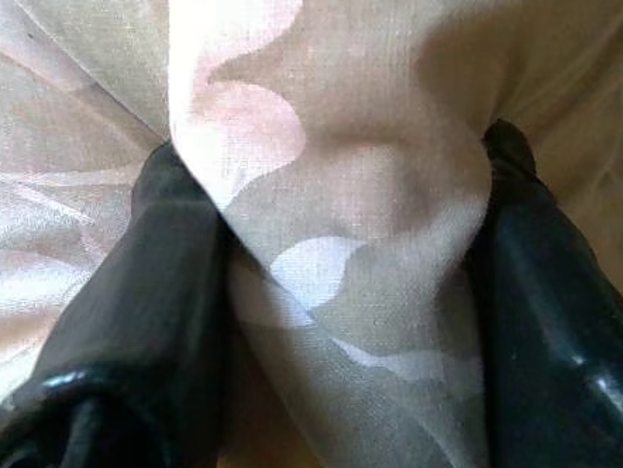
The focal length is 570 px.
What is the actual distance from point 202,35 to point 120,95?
3.0 cm

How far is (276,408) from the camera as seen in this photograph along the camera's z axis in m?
0.07

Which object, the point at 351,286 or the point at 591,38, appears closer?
the point at 351,286

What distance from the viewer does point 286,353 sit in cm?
6.9

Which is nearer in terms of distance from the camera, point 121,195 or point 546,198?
point 546,198

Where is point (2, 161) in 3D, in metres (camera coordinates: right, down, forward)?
(-0.050, -0.012, 0.091)

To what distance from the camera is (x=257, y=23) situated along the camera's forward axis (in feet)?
0.20

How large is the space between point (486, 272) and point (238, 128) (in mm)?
32

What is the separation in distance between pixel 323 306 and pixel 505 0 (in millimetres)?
40

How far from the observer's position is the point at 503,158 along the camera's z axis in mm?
72

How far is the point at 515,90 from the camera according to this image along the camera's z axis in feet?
0.26

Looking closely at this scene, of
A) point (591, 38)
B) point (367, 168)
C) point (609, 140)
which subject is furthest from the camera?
point (609, 140)

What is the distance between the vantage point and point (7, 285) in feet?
0.30

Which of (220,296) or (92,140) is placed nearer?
(220,296)

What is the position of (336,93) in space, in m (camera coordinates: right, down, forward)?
(0.003, -0.015, 0.060)

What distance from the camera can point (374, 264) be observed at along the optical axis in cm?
6.2

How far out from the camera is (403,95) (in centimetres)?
6.0

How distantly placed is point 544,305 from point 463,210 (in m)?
0.01

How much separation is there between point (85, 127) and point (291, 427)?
0.185 ft

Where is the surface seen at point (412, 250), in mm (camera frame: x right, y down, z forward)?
(11, 2, 62)

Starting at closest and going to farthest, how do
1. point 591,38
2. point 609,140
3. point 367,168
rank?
point 367,168
point 591,38
point 609,140

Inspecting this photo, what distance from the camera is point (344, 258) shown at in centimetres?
6.2
